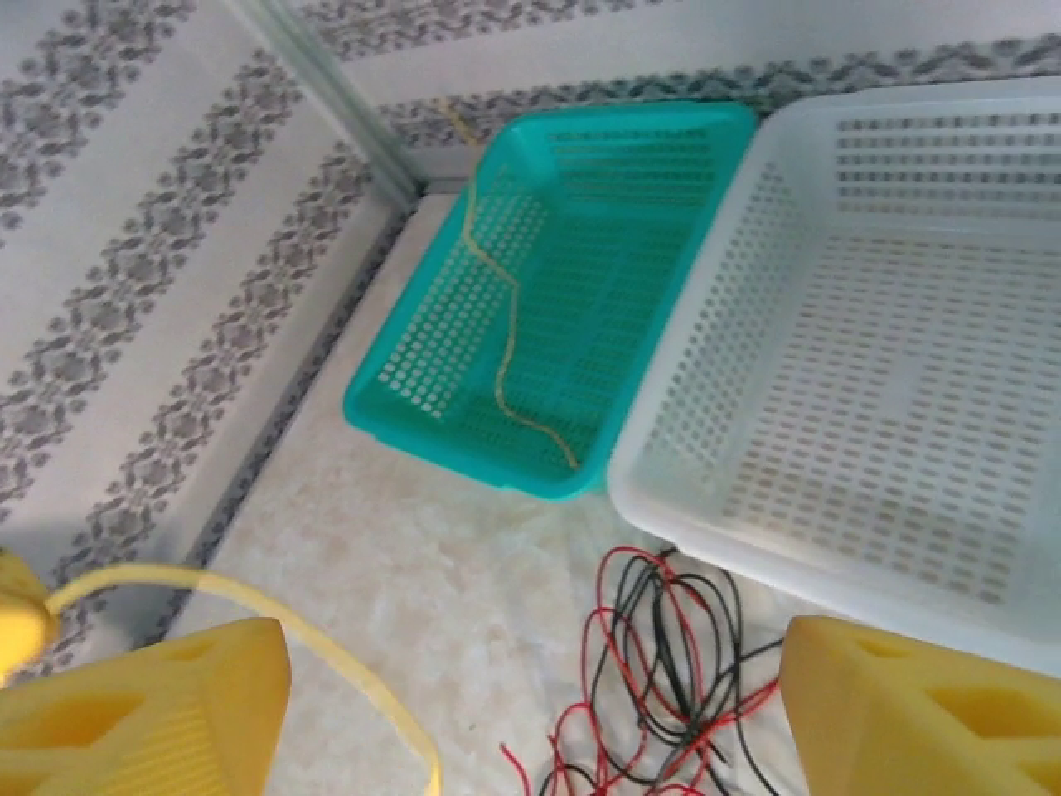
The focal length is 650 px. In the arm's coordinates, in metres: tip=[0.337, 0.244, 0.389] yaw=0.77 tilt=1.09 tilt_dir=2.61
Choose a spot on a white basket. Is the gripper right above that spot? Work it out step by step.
White basket: pixel (841, 435)
Where the gripper would land: (830, 780)
Error right in the picture ≈ 0.057 m
Error up in the picture ≈ 0.209 m
Picture right, in the arm's axes = (cos(yaw), sin(yaw)) = (cos(0.77), sin(0.77)) = (0.718, 0.696)
Picture up, in the arm's axes = (-sin(yaw), cos(yaw)) = (-0.696, 0.718)
Move = error right × picture right + error up × picture up = 0.057 × (0.718, 0.696) + 0.209 × (-0.696, 0.718) = (-0.105, 0.190) m
New position = tip + move = (0.337, 0.244) + (-0.105, 0.190) = (0.232, 0.434) m
Length of the move = √((-0.105)² + 0.190²) = 0.217 m
Lined up (within 0.02 m)? 0.217 ≥ 0.02, so no
